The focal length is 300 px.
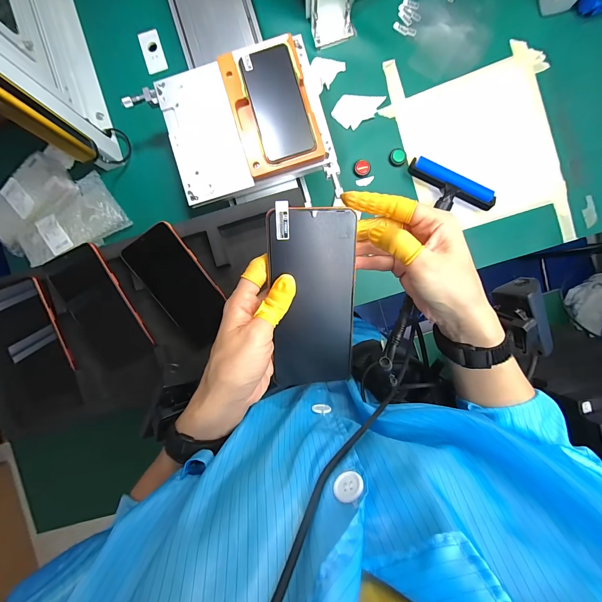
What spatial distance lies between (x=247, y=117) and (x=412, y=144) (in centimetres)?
31.2

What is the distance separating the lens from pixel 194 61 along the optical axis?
47.6 centimetres

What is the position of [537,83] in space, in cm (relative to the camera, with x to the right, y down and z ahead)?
(42.9, -39.4, 53.7)

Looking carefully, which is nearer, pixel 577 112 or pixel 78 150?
pixel 78 150

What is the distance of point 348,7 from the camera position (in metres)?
0.513

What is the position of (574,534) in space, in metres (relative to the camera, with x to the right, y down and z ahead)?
(0.149, 0.127, 0.161)

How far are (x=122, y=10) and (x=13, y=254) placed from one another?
491mm

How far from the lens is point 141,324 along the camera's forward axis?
0.405 m

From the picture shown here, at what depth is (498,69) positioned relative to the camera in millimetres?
540

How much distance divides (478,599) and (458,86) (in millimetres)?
704

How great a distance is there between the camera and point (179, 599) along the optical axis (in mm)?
144

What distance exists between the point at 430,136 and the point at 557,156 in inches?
8.92

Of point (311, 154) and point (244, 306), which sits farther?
point (311, 154)

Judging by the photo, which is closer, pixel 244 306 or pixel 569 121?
pixel 244 306

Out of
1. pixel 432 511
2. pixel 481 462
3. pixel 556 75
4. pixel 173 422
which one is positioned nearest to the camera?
pixel 432 511

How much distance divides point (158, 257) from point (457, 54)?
2.061ft

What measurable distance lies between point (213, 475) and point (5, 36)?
0.624 m

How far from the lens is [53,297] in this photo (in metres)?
0.397

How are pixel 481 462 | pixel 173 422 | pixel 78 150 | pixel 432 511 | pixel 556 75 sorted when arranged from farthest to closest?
pixel 556 75 > pixel 78 150 > pixel 173 422 > pixel 481 462 > pixel 432 511

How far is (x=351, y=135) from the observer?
552 millimetres

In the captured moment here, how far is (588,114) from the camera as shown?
536 mm

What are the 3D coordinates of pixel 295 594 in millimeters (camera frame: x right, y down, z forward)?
(-3, 147, 149)

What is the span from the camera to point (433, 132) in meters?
0.554
